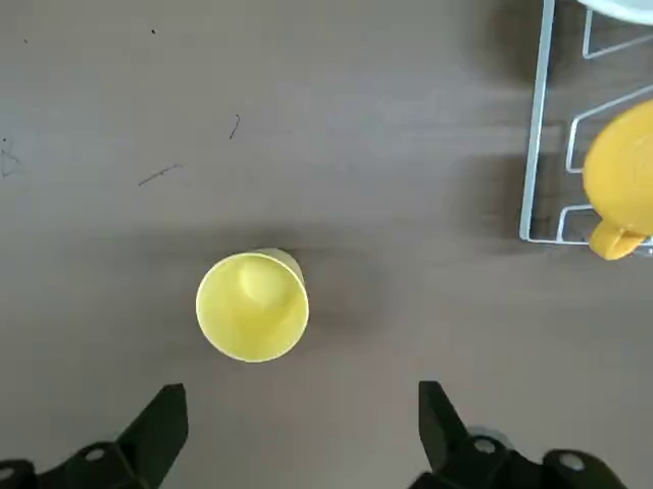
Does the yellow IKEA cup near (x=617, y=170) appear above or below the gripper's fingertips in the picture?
above
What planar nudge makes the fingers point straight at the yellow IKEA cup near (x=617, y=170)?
6.1 inches to the right; 3.4 inches up
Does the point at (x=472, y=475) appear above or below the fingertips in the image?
below
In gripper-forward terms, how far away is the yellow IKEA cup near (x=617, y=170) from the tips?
~2.1 inches
